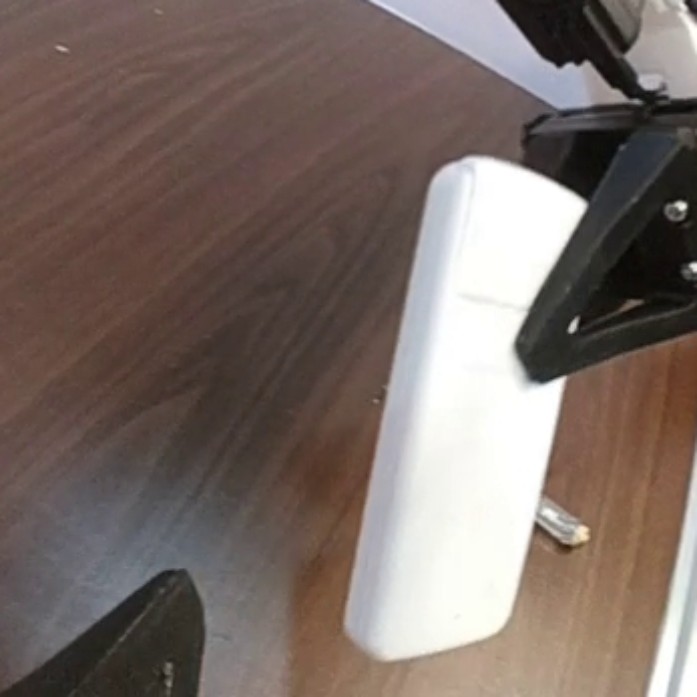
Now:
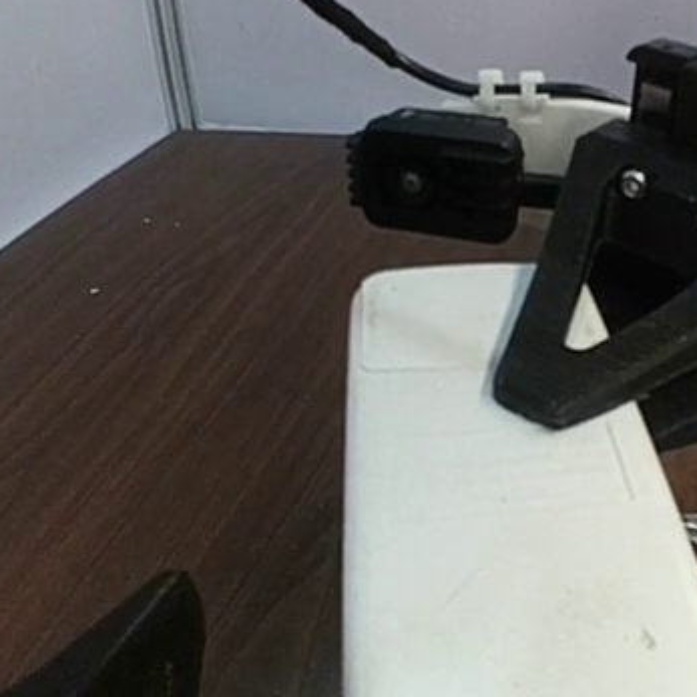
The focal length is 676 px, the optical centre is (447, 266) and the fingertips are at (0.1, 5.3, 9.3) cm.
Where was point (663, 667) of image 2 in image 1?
[489, 611]
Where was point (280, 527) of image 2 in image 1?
[163, 345]
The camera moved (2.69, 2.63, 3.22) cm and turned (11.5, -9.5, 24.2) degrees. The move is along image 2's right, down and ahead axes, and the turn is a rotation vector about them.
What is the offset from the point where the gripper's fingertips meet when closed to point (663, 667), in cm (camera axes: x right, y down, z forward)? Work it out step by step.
Match in image 1: (489, 611)
Lens distortion: too large to triangulate
Depth by eye: about 7.3 cm
Right of the camera: about 2.8 cm
Down from the camera: about 5.1 cm
From the fingertips = (right, down, depth) - fingertips = (2.8, 5.1, 7.3) - (0.1, 5.3, 9.3) = (2.7, -0.2, -2.0) cm
Between the fingers? maybe
